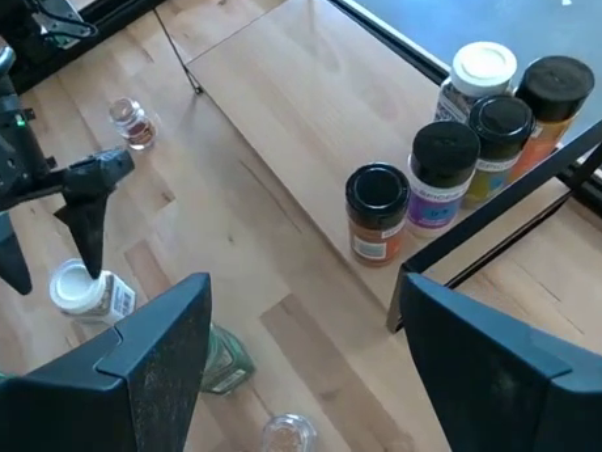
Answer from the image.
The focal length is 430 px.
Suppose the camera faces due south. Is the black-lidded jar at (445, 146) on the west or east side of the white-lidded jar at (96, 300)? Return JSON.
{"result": "west"}
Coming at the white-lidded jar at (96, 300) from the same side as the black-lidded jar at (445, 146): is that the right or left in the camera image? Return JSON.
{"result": "right"}
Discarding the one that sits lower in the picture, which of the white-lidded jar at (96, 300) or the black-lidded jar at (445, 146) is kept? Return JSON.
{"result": "the black-lidded jar"}
